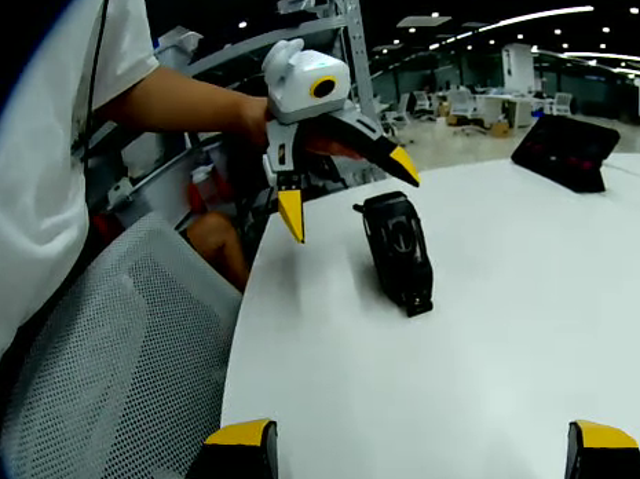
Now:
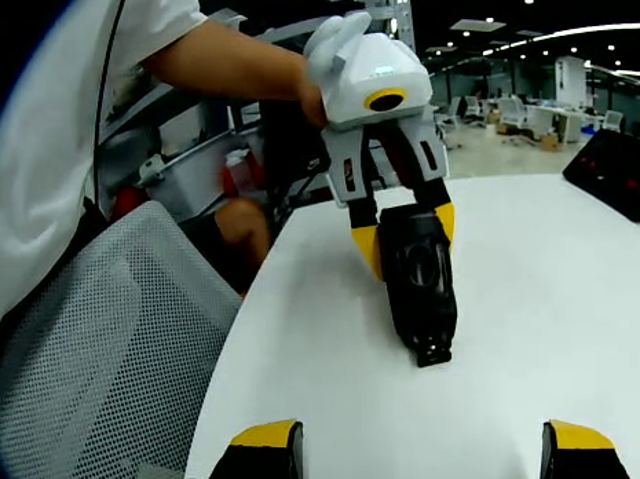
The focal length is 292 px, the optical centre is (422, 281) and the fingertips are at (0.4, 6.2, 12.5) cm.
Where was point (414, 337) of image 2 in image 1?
[402, 295]
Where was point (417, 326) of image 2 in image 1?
[403, 286]
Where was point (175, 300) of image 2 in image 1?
[180, 302]
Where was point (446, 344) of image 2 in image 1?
[427, 297]
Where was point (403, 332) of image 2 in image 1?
[392, 293]
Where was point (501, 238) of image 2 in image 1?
[460, 218]
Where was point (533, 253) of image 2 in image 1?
[489, 227]
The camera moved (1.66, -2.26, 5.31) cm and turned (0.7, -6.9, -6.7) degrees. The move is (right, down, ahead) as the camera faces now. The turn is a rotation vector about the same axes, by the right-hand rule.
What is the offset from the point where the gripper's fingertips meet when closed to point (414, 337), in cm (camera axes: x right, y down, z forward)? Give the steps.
In image 1: (402, 295)
Lens distortion: small
Without the rotation = (402, 295) rotated by (-0.7, 6.9, 6.7) degrees = (435, 298)
Disparity in y = 298 - 337 = -39 px
Pixels from centre = 298 - 281 = 17 px
Depth = (focal length * move down - pixels from centre * move ahead) / disparity = (292 * (-2.26) - 17 * 5.31) / (-39) = (-659.92 - 90.27) / (-39) = -750.19 / (-39) = 19.2 cm
Right of the camera = (x - centre x) * depth / focal length = (414 - 422) * 19.2 / 292 = -0.5 cm
Down from the camera = (y - centre y) * depth / focal length = (337 - 281) * 19.2 / 292 = 3.7 cm
From the fingertips = (right, down, depth) - fingertips = (-0.5, 3.7, 19.2) - (0.4, 6.2, 12.5) = (-0.9, -2.5, 6.7) cm
Would closing now pinch that exact spot? no
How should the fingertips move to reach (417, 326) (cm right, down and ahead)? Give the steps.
In image 1: (403, 286)
Lens distortion: small
Without the rotation = (403, 286) rotated by (-0.7, 6.9, 6.7) degrees = (437, 289)
Disparity in y = 289 - 326 = -37 px
Pixels from centre = 289 - 281 = 8 px
Depth = (focal length * move down - pixels from centre * move ahead) / disparity = (292 * (-2.26) - 8 * 5.31) / (-37) = (-659.92 - 42.48) / (-37) = -702.4 / (-37) = 19.0 cm
Right of the camera = (x - centre x) * depth / focal length = (417 - 422) * 19.0 / 292 = -0.3 cm
Down from the camera = (y - centre y) * depth / focal length = (326 - 281) * 19.0 / 292 = 2.9 cm
From the fingertips = (right, down, depth) - fingertips = (-0.3, 2.9, 19.0) - (0.4, 6.2, 12.5) = (-0.7, -3.3, 6.5) cm
Would closing now pinch that exact spot? no
